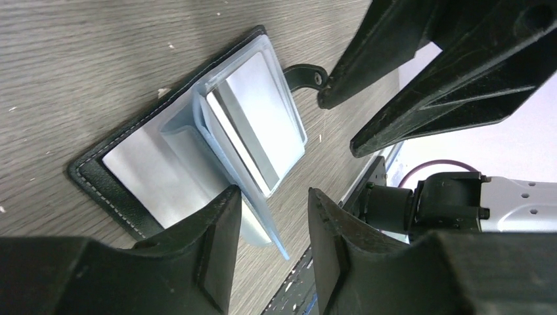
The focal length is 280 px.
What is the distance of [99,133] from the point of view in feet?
0.419

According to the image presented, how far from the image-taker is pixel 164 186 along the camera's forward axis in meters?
0.145

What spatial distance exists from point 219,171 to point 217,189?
1.2cm

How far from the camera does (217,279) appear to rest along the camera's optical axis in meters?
0.093

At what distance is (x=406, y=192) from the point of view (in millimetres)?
373

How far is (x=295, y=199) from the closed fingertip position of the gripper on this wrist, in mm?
125

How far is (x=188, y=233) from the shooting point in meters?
0.084

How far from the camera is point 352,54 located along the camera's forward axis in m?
0.135

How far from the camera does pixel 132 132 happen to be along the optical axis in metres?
0.134

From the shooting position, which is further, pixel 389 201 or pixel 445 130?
pixel 389 201

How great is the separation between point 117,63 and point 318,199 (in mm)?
112

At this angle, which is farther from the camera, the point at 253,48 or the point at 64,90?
the point at 253,48

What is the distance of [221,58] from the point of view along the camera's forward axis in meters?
0.179

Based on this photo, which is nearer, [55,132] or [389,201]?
[55,132]

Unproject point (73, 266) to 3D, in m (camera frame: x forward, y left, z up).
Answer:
(0.033, 0.024, -0.013)

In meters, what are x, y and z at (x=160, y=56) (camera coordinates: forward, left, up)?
(0.150, 0.062, 0.055)

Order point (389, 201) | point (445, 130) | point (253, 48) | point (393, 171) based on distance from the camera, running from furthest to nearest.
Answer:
point (393, 171) > point (389, 201) > point (253, 48) > point (445, 130)

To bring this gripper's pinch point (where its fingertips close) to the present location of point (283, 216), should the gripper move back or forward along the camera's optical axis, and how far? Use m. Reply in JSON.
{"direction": "forward", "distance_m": 0.107}

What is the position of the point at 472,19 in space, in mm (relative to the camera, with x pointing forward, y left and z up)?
(131, -91, 65)

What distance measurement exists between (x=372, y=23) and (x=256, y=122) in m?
0.092

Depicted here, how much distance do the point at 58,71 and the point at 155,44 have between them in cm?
4.8

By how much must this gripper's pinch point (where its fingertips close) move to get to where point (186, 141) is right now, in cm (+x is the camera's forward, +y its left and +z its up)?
(0.5, 4.8, 2.8)

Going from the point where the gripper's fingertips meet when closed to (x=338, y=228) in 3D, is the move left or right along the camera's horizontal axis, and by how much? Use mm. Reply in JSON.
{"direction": "right", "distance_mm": 21}

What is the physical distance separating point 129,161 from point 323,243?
0.311 feet

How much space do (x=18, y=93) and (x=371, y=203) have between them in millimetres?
368

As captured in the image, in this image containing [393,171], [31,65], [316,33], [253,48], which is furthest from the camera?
[393,171]

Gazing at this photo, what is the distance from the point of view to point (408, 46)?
0.151m
